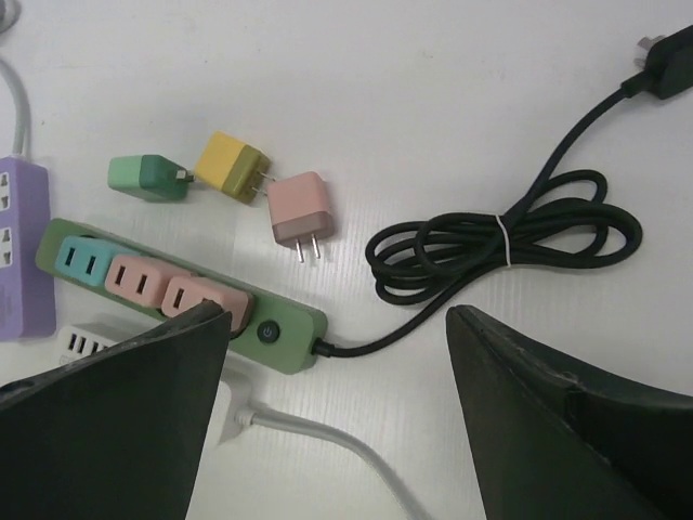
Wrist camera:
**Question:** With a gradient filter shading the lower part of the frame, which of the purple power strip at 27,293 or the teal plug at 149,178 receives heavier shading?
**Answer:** the purple power strip

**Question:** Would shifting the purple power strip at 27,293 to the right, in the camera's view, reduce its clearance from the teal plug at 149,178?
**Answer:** yes

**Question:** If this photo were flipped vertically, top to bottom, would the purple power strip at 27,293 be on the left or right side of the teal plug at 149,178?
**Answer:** left

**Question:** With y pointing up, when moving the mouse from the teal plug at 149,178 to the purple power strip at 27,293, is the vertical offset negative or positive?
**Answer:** negative

